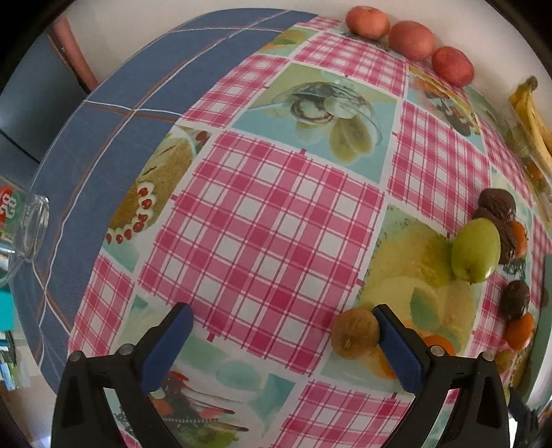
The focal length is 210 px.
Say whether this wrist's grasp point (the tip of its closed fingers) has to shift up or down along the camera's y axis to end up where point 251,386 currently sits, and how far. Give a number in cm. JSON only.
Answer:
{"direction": "down", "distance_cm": 4.7}

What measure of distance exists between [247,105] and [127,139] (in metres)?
0.117

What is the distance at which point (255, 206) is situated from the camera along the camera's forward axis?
124mm

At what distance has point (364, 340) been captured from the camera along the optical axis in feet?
0.285

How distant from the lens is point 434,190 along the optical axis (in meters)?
0.129

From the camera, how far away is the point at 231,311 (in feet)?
0.362

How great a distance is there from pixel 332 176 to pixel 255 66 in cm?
15.2

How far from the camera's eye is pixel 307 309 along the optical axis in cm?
11.1

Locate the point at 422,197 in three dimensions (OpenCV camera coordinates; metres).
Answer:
(0.104, -0.033, 0.127)

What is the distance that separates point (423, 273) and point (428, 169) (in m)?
0.085

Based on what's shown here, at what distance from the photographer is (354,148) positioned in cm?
13.5

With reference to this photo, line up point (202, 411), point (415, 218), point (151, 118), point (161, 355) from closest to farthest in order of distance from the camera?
point (161, 355) < point (202, 411) < point (415, 218) < point (151, 118)

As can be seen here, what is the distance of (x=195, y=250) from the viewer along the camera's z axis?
11.8 centimetres

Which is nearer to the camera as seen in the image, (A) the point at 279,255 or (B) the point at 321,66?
(A) the point at 279,255

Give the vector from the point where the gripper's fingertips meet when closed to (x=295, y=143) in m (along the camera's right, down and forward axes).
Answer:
(0.011, -0.103, 0.004)

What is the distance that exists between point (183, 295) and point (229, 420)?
0.084 meters

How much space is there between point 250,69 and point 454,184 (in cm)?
21.9

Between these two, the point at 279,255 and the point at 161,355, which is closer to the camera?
the point at 161,355

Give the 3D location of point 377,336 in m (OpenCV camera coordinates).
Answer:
(0.049, 0.047, 0.090)

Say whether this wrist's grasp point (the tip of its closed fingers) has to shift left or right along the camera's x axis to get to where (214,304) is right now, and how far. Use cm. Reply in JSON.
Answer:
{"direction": "left", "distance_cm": 3.6}

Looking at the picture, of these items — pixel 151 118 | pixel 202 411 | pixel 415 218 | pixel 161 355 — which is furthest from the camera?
pixel 151 118

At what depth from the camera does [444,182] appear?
0.130m

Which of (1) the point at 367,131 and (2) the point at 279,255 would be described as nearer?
(2) the point at 279,255

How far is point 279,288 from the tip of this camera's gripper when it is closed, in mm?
20

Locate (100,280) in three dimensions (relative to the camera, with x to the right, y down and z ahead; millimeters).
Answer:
(-131, 28, 113)

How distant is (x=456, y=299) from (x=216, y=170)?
193 millimetres

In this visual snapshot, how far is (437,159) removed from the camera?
0.441ft
